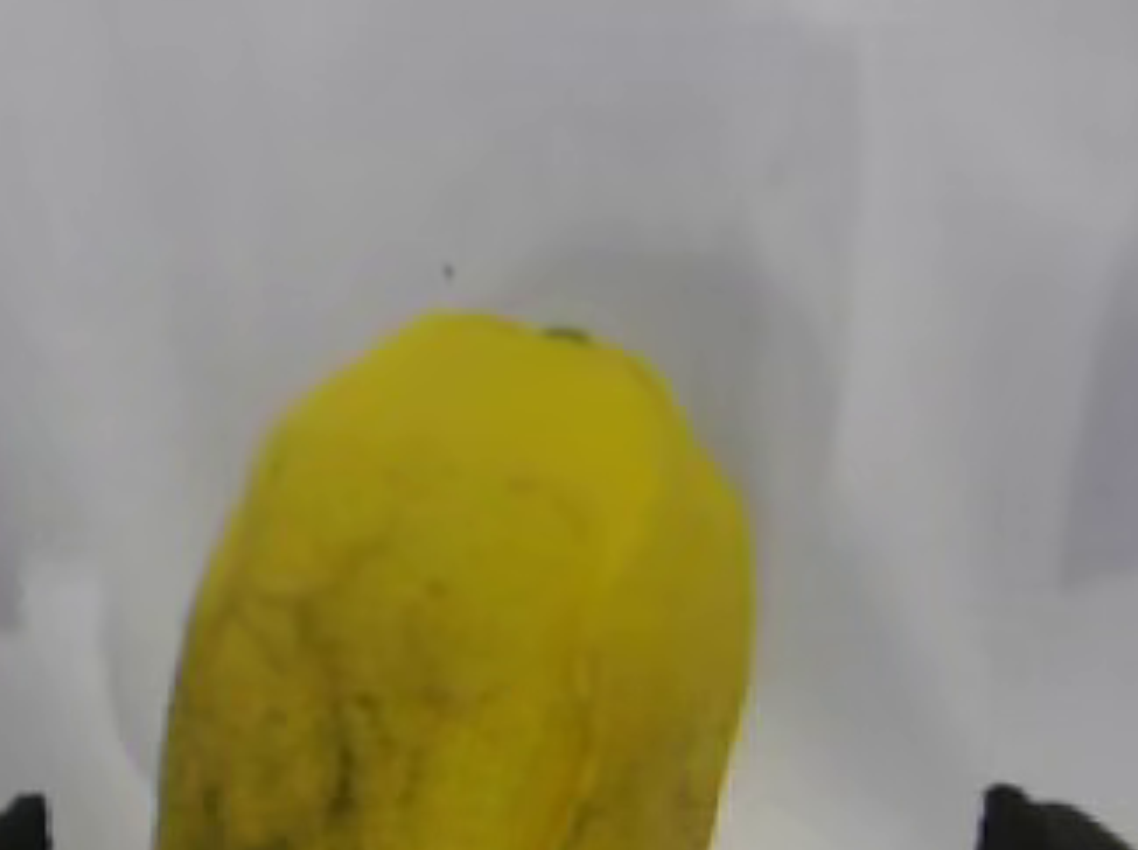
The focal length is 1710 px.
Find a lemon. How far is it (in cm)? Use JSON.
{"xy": [449, 746], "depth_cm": 11.4}
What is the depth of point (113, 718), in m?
0.163
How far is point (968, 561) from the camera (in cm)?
15.4
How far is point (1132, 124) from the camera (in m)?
0.150
